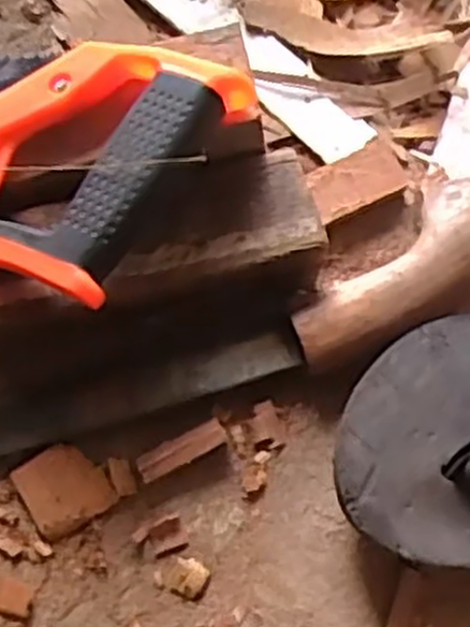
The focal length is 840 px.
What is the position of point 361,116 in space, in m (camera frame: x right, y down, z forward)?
(0.071, -0.111, 0.478)

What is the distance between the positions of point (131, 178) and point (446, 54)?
0.237m

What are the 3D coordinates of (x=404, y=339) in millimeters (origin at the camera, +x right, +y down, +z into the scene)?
(78, 12, 393)

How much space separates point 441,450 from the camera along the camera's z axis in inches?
14.83

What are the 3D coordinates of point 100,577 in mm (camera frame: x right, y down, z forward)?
(-61, 119, 380)

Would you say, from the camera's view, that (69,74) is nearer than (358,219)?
Yes

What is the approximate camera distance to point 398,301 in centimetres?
40.0

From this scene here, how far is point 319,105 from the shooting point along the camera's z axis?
476mm

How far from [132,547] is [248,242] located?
5.89 inches

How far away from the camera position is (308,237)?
1.290ft

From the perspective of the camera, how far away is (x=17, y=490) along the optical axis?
392 millimetres

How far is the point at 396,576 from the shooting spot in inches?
15.01

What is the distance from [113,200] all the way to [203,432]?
0.115m

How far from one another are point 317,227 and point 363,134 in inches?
4.08

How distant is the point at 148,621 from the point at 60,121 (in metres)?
0.232

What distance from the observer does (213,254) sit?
39.0 centimetres

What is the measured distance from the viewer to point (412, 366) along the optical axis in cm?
38.9

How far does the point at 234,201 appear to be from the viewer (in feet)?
1.300

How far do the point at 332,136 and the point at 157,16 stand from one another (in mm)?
128
